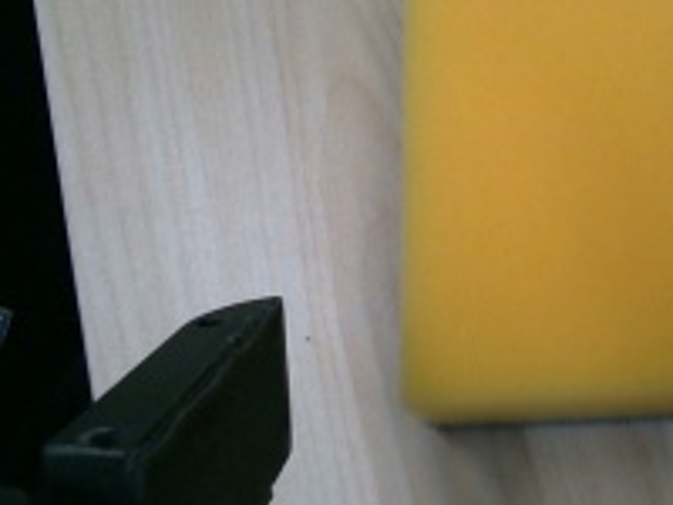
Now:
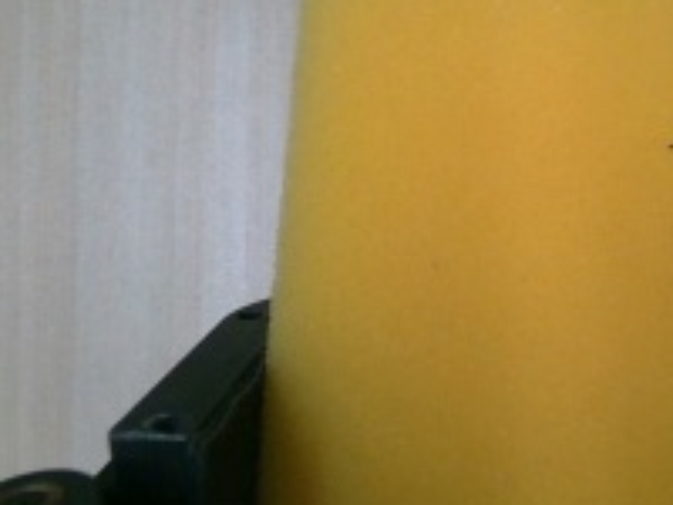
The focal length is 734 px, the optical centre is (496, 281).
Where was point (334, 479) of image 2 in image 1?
out of view
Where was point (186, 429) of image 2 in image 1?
on the gripper
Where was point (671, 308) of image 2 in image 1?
out of view
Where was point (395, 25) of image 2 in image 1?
out of view
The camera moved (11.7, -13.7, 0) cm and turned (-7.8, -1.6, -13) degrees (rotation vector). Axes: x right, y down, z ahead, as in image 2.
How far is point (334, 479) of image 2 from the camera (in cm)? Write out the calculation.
Same point in image 1: out of view, so can't triangulate
Depth ≈ 7.2 cm
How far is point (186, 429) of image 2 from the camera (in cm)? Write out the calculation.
Same point in image 1: it moves with the camera, so can't triangulate
Depth ≈ 6.3 cm
